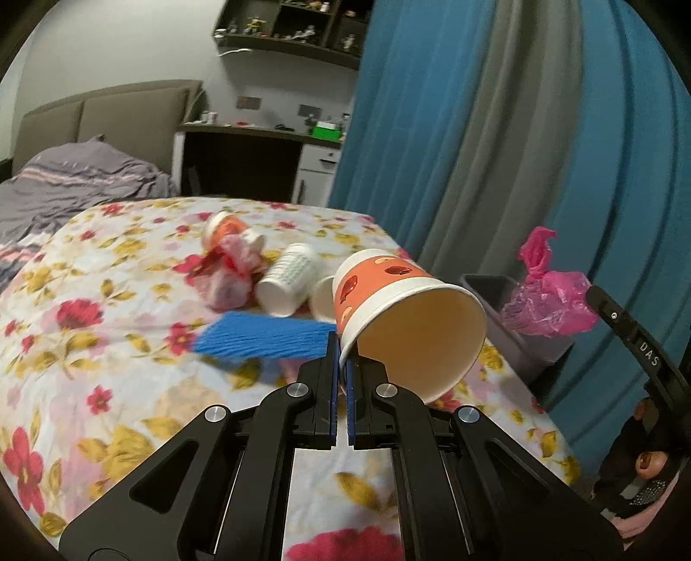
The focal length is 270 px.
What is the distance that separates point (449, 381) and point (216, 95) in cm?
200.9

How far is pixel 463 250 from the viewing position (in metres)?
0.611

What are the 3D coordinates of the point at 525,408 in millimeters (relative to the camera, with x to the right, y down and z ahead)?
(235, 172, 243)

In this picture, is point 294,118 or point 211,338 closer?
point 211,338

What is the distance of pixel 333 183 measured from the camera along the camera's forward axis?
1394 mm

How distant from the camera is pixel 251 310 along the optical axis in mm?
294

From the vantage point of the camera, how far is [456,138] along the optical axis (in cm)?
57.7

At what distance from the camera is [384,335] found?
0.490 feet

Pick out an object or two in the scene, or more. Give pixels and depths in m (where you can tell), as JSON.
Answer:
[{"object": "floral bedspread", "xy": [108, 345]}, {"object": "blue knitted cloth", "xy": [259, 336], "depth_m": 0.226}, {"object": "orange paper cup", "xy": [388, 285], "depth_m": 0.110}, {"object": "red-and-clear wrapper", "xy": [229, 276]}, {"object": "desk", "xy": [259, 146], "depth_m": 1.333}]

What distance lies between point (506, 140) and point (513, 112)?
0.078m

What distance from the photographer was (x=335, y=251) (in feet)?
1.601

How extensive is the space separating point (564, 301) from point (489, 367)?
18.0 cm

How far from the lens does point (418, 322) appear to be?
0.145 meters

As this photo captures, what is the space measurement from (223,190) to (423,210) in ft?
4.291

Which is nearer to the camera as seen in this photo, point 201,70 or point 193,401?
point 193,401

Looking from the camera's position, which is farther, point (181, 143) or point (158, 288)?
point (181, 143)

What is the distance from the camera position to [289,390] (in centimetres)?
7.7

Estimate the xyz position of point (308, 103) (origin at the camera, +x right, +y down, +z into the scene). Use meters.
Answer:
(-0.247, -1.248, 1.607)
